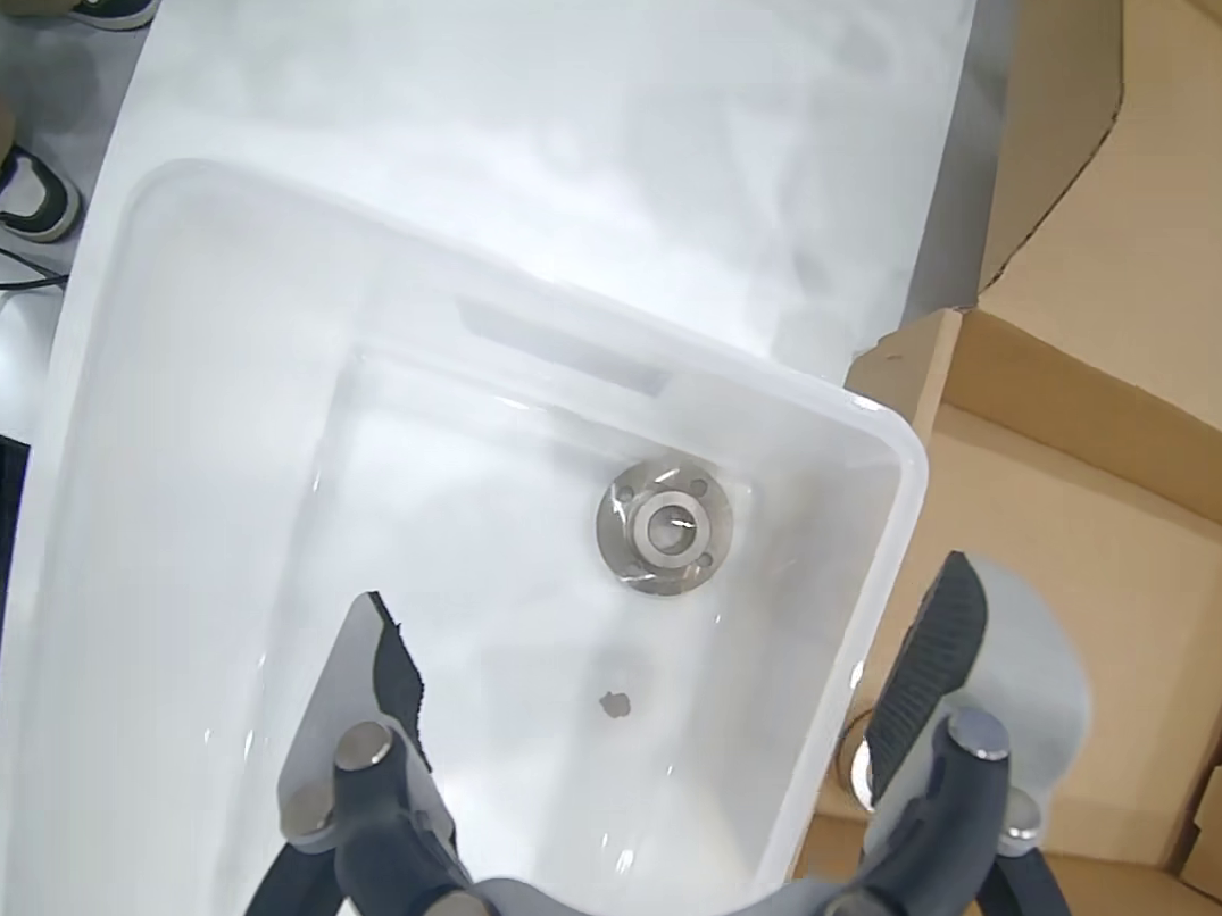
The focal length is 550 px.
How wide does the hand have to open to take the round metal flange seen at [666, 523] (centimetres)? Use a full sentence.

A grasp on the round metal flange seen at [666, 523] requires a jaw opening of about 5.8 cm.

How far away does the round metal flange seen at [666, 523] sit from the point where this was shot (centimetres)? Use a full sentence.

The camera sees the round metal flange seen at [666, 523] at a depth of 23.5 cm.

